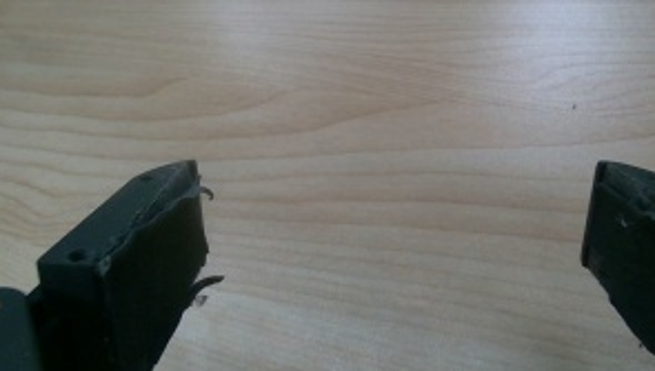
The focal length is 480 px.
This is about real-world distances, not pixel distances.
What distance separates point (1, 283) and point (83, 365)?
10.6 cm

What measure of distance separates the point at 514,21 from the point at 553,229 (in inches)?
4.04

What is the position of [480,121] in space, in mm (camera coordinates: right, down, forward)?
(52, -22, 159)

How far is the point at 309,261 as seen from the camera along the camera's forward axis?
0.137 metres

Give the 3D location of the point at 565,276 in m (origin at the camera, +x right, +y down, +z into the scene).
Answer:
(0.060, 0.023, 0.120)

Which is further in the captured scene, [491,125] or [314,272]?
[491,125]

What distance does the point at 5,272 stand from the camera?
155 mm

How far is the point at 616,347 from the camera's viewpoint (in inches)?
4.23

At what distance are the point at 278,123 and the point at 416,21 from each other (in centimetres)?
7.8

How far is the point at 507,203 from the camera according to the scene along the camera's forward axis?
0.450ft

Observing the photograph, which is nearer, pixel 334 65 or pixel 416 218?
pixel 416 218

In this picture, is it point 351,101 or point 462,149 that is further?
point 351,101

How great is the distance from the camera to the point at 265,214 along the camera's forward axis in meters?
0.151

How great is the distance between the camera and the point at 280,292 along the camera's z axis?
0.133m

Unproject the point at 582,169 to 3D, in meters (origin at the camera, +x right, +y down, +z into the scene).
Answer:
(0.076, -0.005, 0.139)

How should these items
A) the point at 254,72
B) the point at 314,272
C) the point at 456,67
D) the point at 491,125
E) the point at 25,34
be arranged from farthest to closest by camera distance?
the point at 25,34 → the point at 254,72 → the point at 456,67 → the point at 491,125 → the point at 314,272

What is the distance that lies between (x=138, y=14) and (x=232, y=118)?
11.1cm

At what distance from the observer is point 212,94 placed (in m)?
0.195

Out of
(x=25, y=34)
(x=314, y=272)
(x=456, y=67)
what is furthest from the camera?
(x=25, y=34)

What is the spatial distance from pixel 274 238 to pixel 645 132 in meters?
0.119

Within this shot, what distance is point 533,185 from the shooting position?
0.139m

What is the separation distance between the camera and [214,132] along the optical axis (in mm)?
180

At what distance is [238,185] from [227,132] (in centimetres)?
2.8
